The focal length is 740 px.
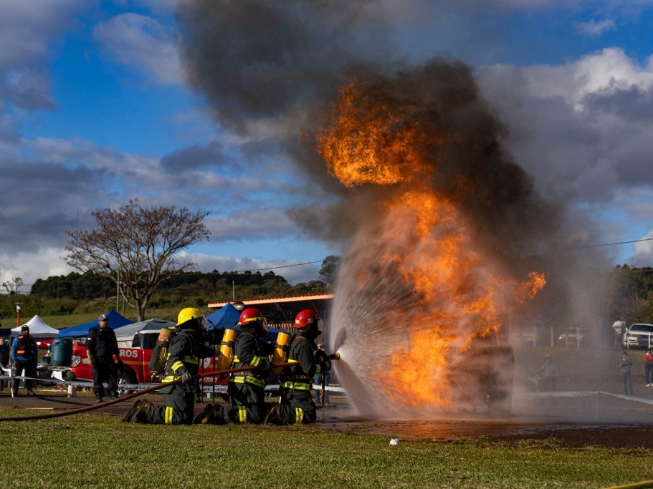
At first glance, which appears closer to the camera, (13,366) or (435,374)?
(435,374)

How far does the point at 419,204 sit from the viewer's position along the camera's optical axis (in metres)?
16.6

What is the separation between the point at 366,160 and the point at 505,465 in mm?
9770

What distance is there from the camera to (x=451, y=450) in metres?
9.43

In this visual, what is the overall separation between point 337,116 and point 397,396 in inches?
262

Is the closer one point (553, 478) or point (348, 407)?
point (553, 478)

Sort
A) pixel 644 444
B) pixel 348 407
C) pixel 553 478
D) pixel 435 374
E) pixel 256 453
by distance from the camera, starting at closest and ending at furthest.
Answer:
pixel 553 478, pixel 256 453, pixel 644 444, pixel 435 374, pixel 348 407

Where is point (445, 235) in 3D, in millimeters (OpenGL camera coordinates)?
(2600, 204, -16079)

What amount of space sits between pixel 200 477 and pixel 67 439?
12.1 ft

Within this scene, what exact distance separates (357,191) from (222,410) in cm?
679

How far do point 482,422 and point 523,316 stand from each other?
456 cm

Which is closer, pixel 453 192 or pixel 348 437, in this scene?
pixel 348 437

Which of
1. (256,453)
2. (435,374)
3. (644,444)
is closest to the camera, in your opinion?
(256,453)

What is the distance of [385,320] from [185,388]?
4799 mm

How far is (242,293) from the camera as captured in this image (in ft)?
258

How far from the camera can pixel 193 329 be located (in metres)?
13.0

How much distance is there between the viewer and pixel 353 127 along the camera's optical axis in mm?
17103

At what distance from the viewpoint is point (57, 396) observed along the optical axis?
2121 cm

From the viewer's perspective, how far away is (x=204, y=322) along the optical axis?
13.7 metres

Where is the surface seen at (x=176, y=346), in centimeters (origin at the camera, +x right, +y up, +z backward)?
(-257, -176, -1270)

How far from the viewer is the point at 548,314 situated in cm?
2510

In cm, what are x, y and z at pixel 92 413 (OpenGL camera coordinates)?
(-473, -342, -1498)

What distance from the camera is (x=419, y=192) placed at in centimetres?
1665
